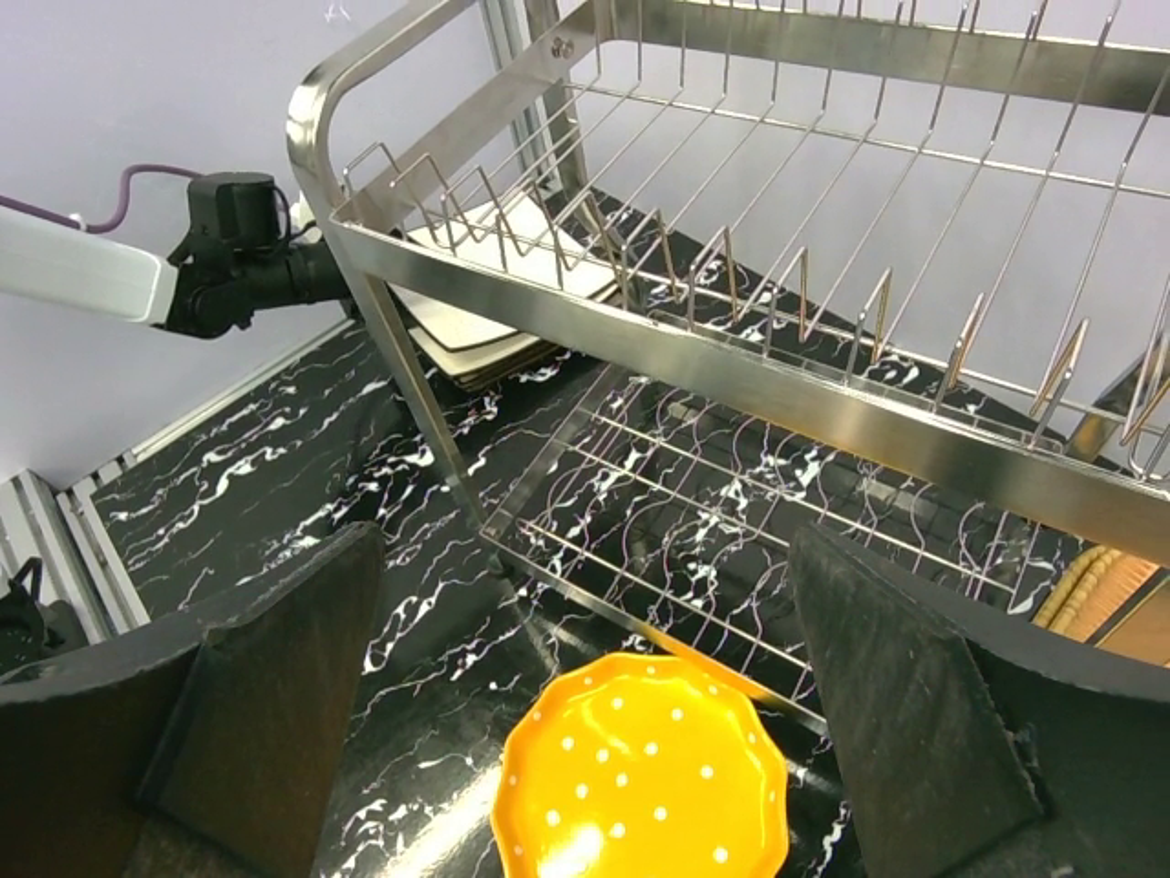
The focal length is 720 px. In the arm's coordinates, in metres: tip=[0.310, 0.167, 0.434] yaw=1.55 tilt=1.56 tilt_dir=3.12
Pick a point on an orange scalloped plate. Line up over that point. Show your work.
Orange scalloped plate: at (644, 769)
Spot straight below the gripper: (671, 876)
Error right in the picture ≈ -0.012 m
Error up in the picture ≈ 0.062 m
Picture right, in the arm's axes = (cos(yaw), sin(yaw)) = (cos(1.55), sin(1.55)) = (0.021, 1.000)
Picture up, in the arm's axes = (-sin(yaw), cos(yaw)) = (-1.000, 0.021)
Move = error right × picture right + error up × picture up = -0.012 × (0.021, 1.000) + 0.062 × (-1.000, 0.021) = (-0.062, -0.011) m
Target = tip + move = (0.310, 0.167) + (-0.062, -0.011) = (0.248, 0.156) m
Distance to move = √((-0.062)² + (-0.011)²) = 0.063 m
Already lined up (within 0.02 m)? 0.063 ≥ 0.02, so no
